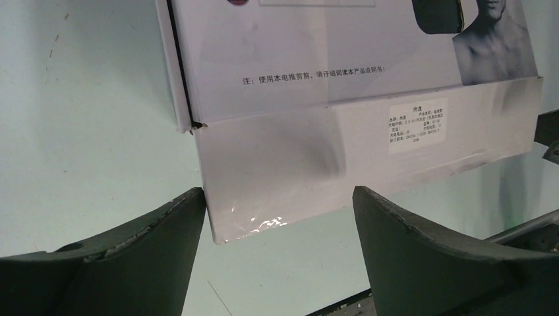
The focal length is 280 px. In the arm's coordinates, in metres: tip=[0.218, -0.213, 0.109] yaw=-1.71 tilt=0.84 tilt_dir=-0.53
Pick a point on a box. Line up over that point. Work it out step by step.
Box: pixel (375, 93)
Spot straight below the gripper: (278, 194)
Gap right in the picture ≈ 0.060 m
Gap up in the picture ≈ 0.054 m
Picture right, in the arm's axes = (cos(yaw), sin(yaw)) = (cos(-1.71), sin(-1.71)) = (-0.139, -0.990)
Picture up, in the arm's axes = (-sin(yaw), cos(yaw)) = (0.990, -0.139)
Move = gap right × picture right + gap up × picture up = 0.060 × (-0.139, -0.990) + 0.054 × (0.990, -0.139) = (0.045, -0.067) m
New position = tip + move = (0.218, -0.213) + (0.045, -0.067) = (0.263, -0.280) m
Length of the move = √(0.045² + (-0.067)²) = 0.081 m
Lined up before moving (within 0.02 m)? 0.081 ≥ 0.02, so no
